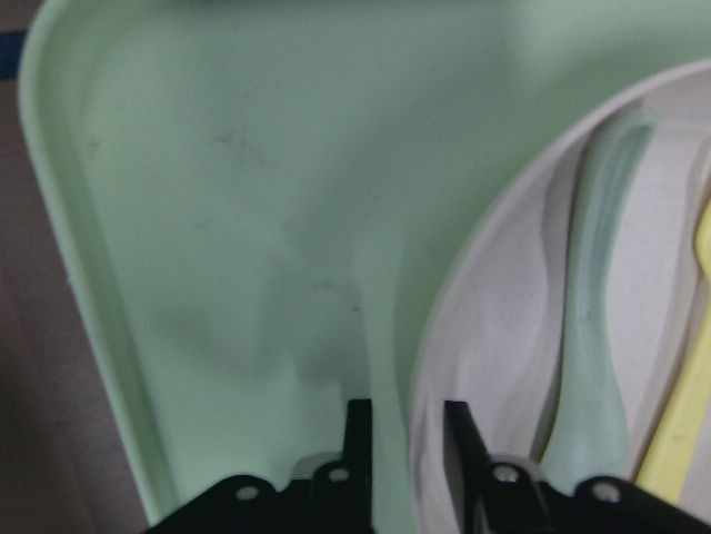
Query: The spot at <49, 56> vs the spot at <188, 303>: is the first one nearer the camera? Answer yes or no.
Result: Yes
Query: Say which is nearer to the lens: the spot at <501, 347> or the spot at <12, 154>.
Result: The spot at <12, 154>
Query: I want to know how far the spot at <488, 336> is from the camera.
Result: 182 mm
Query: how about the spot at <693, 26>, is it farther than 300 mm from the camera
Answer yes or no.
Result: No
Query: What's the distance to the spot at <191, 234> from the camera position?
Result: 171 mm
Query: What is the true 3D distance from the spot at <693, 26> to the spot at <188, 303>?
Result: 206 mm
